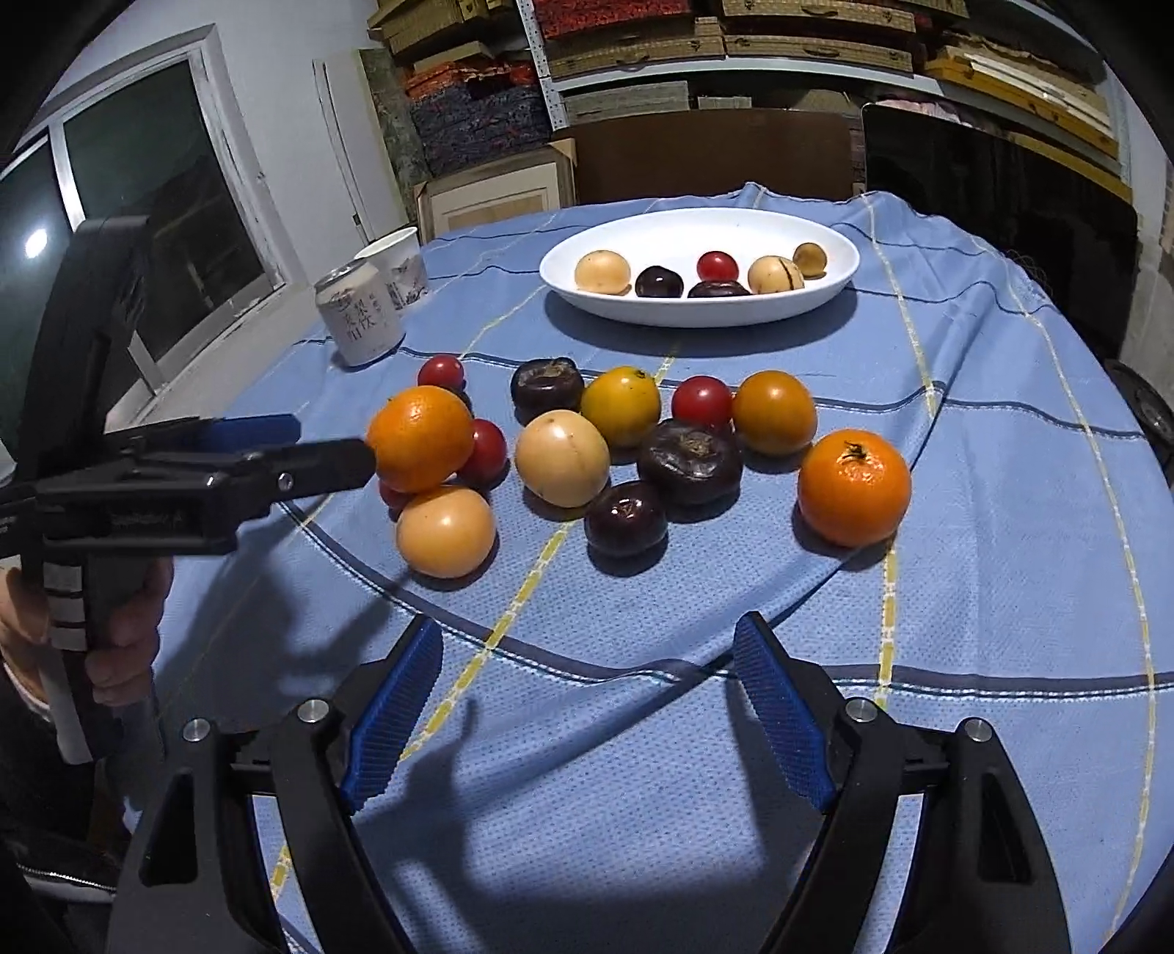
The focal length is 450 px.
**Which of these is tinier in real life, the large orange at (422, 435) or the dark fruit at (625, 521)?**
The dark fruit

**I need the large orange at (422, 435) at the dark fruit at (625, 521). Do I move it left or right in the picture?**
Right

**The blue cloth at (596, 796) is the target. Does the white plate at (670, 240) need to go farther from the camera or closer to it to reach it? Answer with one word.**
Closer

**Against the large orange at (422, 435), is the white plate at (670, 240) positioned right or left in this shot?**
Right

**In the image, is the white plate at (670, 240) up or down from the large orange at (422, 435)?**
Up

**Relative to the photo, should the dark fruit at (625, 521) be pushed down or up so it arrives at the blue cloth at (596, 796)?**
Down

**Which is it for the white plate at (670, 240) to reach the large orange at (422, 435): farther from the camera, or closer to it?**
Closer

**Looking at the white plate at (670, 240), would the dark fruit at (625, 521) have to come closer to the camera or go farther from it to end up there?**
Farther

